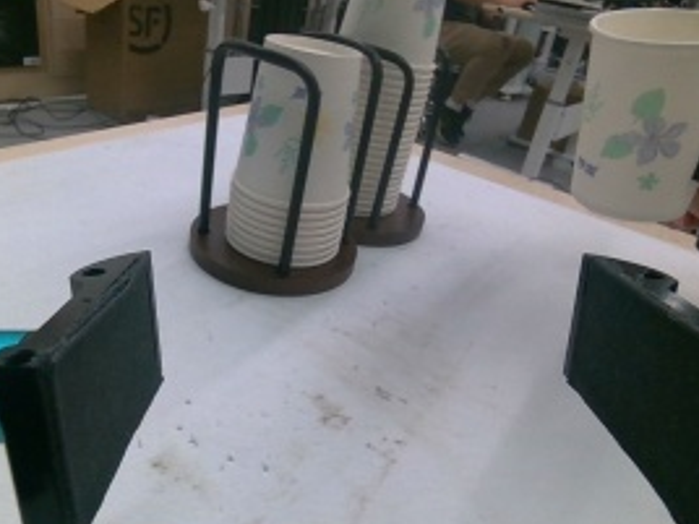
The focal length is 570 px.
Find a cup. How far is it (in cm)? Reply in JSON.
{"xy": [671, 56], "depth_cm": 22.0}
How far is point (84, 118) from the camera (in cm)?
259.7
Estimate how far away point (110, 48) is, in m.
2.489
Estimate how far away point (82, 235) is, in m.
0.351
